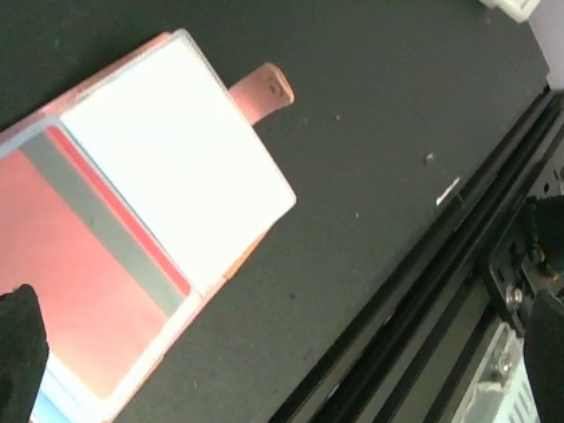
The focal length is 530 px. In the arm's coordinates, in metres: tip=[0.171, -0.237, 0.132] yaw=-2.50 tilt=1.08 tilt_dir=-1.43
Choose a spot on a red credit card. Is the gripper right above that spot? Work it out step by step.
Red credit card: pixel (39, 259)
Going straight down, the gripper lands at: (59, 347)
Error right in the picture ~ -0.012 m
Error up in the picture ~ 0.028 m
Picture right, in the arm's axes = (cos(yaw), sin(yaw)) = (cos(-2.50), sin(-2.50)) = (-0.801, -0.598)
Picture up, in the arm's axes = (-sin(yaw), cos(yaw)) = (0.598, -0.801)
Move = error right * picture right + error up * picture up = -0.012 * (-0.801, -0.598) + 0.028 * (0.598, -0.801) = (0.026, -0.015) m
Goal = tip + move = (0.171, -0.237) + (0.026, -0.015) = (0.197, -0.252) m
Distance to move = sqrt(0.026**2 + (-0.015)**2) = 0.030 m
Lined up (within 0.02 m)? 0.030 >= 0.02, so no
